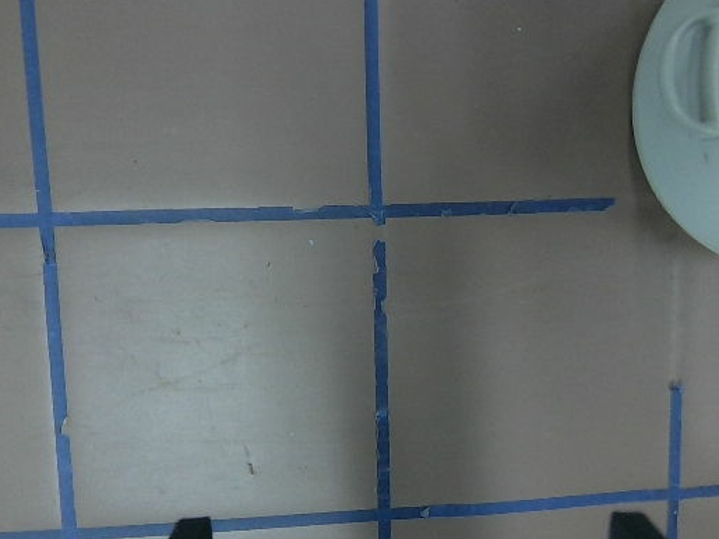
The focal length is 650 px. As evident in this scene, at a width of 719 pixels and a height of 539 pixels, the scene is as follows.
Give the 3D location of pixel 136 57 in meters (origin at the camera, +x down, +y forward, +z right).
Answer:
(-0.151, 0.467, -0.160)

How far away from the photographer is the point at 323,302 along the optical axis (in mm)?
493

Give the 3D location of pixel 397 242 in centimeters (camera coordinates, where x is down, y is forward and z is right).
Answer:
(-2.1, 49.4, 2.9)

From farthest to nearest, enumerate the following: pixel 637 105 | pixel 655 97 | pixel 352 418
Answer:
pixel 352 418 > pixel 637 105 > pixel 655 97

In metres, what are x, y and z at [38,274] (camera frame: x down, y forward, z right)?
(0.004, 0.473, -0.236)

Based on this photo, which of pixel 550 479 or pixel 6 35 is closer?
pixel 6 35

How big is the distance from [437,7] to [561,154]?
0.144 meters

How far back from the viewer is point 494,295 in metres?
0.505

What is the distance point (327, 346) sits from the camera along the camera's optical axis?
496mm

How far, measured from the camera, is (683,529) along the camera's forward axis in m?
0.536

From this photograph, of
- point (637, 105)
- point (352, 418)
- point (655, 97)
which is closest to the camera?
point (655, 97)

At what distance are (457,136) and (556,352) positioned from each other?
18.8 cm

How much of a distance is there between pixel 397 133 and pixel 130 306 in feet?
0.779

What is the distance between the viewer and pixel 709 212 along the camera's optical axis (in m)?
0.426

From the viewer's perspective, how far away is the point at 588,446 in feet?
1.712

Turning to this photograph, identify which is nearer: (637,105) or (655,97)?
(655,97)

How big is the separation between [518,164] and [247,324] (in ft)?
0.788

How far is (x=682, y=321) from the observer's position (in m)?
0.519

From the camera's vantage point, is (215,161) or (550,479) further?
(550,479)

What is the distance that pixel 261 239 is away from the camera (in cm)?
48.5

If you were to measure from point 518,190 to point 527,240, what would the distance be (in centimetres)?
3.9

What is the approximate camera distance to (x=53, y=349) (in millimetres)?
479

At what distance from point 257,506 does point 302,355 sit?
126 mm
